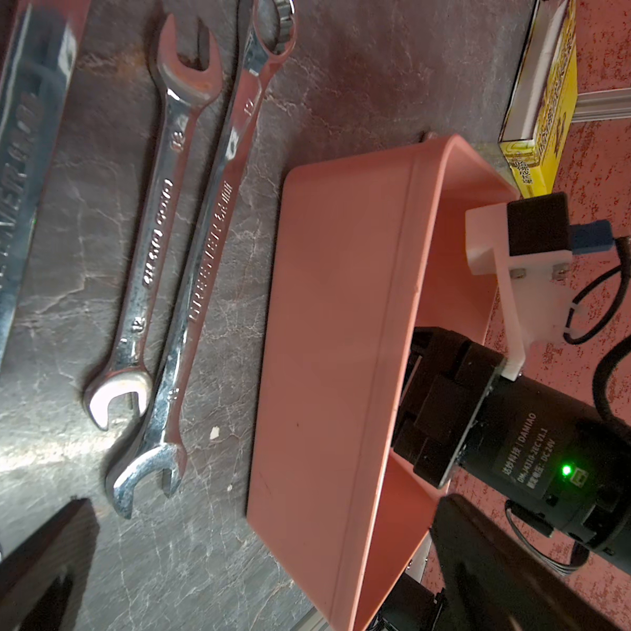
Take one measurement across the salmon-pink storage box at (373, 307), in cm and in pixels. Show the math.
True size ≈ 21.4 cm
Edge pixels: (309, 598), (410, 146)
Size in the image = √((410 - 309)² + (598 - 146)²) = 463 px
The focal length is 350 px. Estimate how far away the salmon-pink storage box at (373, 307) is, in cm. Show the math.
Depth = focal length · true size / size in the image = 350 · 21.4 / 463 = 16.2 cm
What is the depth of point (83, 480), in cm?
14.7
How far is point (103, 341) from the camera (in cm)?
14.1
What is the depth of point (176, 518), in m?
0.192
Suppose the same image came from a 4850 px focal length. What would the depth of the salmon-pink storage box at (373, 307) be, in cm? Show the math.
Depth = focal length · true size / size in the image = 4850 · 21.4 / 463 = 224.2 cm
